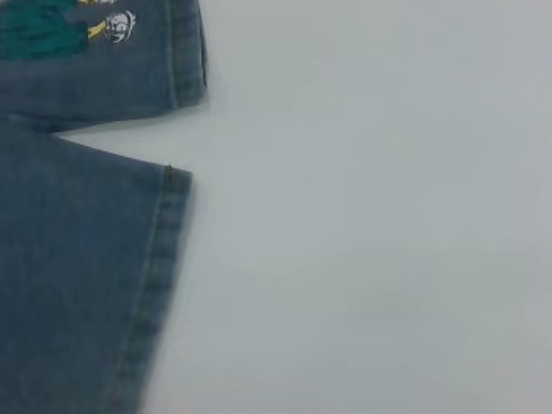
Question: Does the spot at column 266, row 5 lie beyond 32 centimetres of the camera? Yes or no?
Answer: yes

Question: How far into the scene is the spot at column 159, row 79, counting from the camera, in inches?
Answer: around 22.2 inches

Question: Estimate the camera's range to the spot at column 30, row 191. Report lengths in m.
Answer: around 0.520 metres

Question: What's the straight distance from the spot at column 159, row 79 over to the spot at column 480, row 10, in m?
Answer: around 0.196 metres

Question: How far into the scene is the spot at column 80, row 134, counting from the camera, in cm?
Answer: around 54.8 centimetres

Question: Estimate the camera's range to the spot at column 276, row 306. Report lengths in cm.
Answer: around 46.6 centimetres

